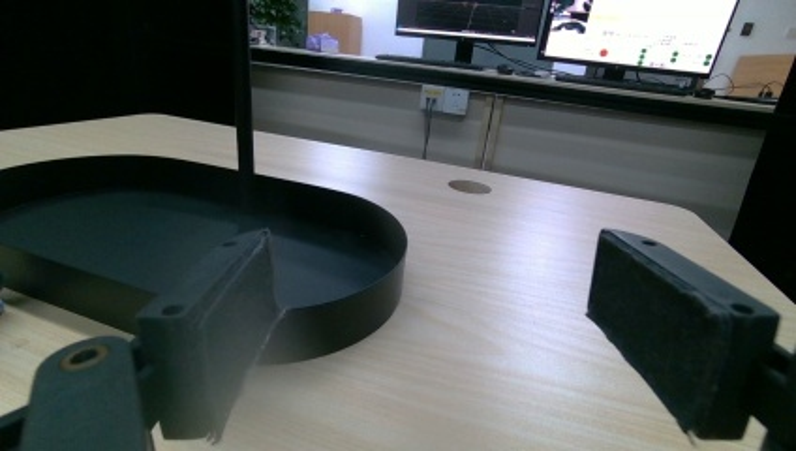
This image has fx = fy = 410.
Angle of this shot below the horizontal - 23°
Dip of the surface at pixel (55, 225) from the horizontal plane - 0°
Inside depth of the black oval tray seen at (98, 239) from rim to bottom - 0.028 m
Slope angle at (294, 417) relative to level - 0°
